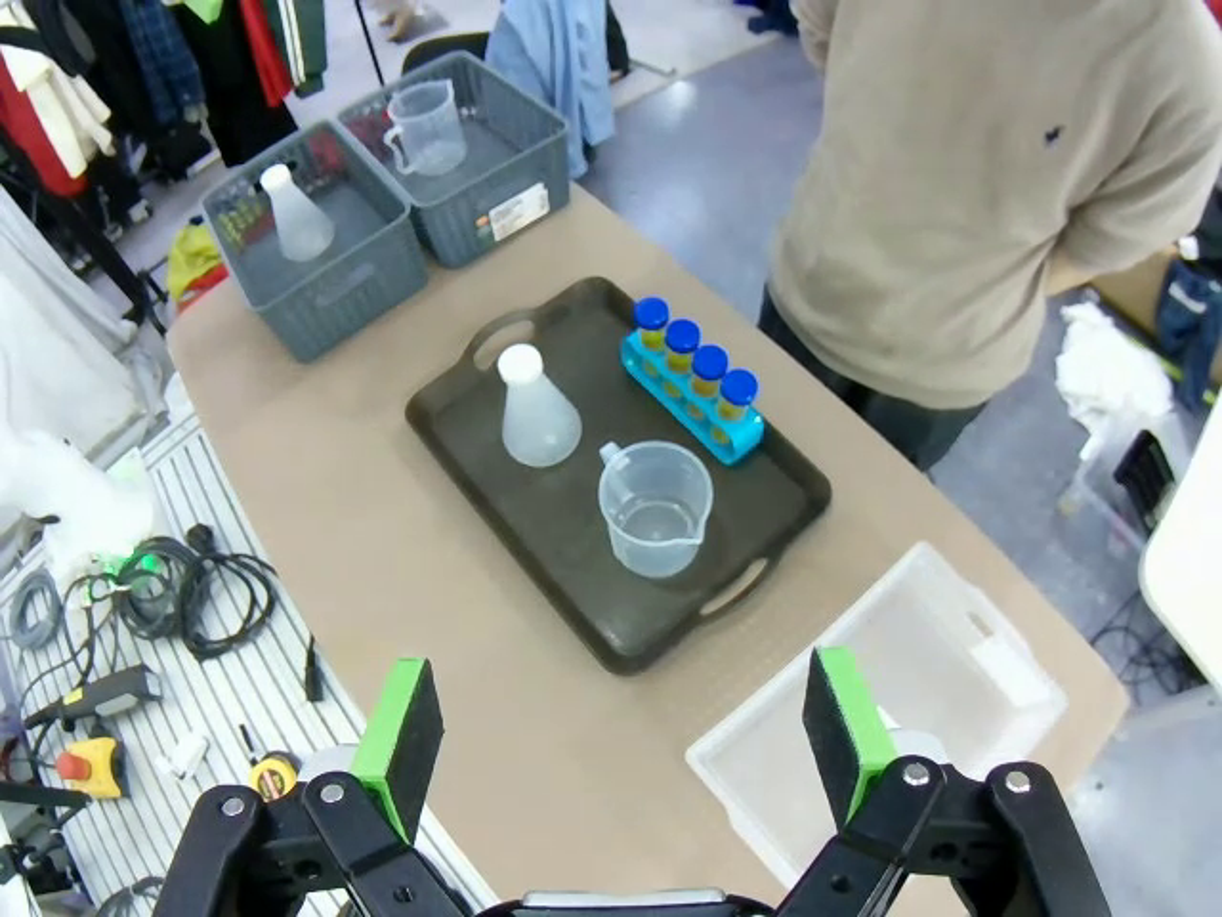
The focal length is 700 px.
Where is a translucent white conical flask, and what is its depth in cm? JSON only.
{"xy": [541, 428], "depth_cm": 67.4}
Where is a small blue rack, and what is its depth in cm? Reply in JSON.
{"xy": [732, 440], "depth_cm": 66.6}
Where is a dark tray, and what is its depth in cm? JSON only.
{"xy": [631, 619], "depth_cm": 64.8}
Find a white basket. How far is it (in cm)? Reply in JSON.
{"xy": [948, 667], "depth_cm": 60.2}
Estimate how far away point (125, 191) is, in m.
2.213
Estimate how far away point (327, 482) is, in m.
0.740
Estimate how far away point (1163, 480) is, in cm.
134.0
